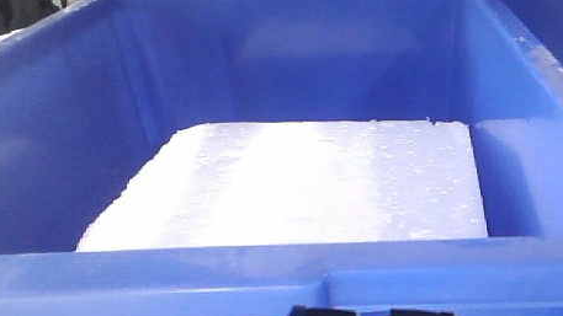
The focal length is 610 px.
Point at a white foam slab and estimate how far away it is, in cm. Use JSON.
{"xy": [286, 182], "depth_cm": 41.7}
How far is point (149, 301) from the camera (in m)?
0.16
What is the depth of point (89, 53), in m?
0.49
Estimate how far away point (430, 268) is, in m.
0.16
